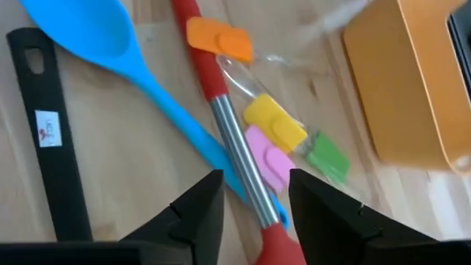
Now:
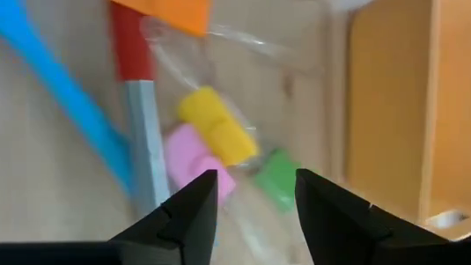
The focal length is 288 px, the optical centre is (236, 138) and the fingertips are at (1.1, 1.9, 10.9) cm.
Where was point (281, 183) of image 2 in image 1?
[327, 158]
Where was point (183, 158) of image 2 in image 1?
[257, 150]
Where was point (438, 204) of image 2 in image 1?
[454, 153]
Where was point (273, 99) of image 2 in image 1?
[304, 97]
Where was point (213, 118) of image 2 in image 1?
[270, 116]
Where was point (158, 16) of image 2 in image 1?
[224, 53]
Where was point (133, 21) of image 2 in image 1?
[211, 58]
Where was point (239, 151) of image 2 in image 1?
[294, 138]
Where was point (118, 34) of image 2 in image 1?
[198, 68]
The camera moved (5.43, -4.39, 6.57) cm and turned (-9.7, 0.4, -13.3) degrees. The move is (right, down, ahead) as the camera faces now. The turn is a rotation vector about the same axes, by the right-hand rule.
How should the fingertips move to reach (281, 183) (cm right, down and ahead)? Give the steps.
Match in image 1: (327, 158)
Lens distortion: small
With the camera's turn undone = (327, 158) rotated by (9.7, -0.4, 13.3) degrees = (323, 130)
Shift in y = 130 - 183 = -53 px
Pixels from centre = 130 - 138 = -8 px
Depth = (focal length · move down - pixels from centre · move ahead) / shift = (288 · (-4.39) - (-8) · 6.57) / (-53) = (-1264.32 - (-52.56)) / (-53) = -1211.76 / (-53) = 22.9 cm
Right of the camera = (x - centre x) · depth / focal length = (281 - 236) · 22.9 / 288 = 3.6 cm
Down from the camera = (y - centre y) · depth / focal length = (183 - 138) · 22.9 / 288 = 3.6 cm
Offset = (right, down, depth) - fingertips = (3.6, 3.6, 22.9) - (1.1, 1.9, 10.9) = (2.5, 1.7, 12.0) cm
Between the fingers? no
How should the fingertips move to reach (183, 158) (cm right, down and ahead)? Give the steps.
Match in image 1: (257, 150)
Lens distortion: small
With the camera's turn undone = (257, 150) rotated by (9.7, -0.4, 13.3) degrees = (257, 106)
Shift in x = 257 - 183 = 74 px
Pixels from centre = 257 - 236 = 21 px
Depth = (focal length · move right - pixels from centre · move ahead) / shift = (288 · 5.43 - 21 · 6.57) / 74 = (1563.84 - 137.97) / 74 = 1425.87 / 74 = 19.3 cm
Right of the camera = (x - centre x) · depth / focal length = (183 - 236) · 19.3 / 288 = -3.6 cm
Down from the camera = (y - centre y) · depth / focal length = (158 - 138) · 19.3 / 288 = 1.3 cm
Offset = (right, down, depth) - fingertips = (-3.6, 1.3, 19.3) - (1.1, 1.9, 10.9) = (-4.7, -0.6, 8.4) cm
Between the fingers? no
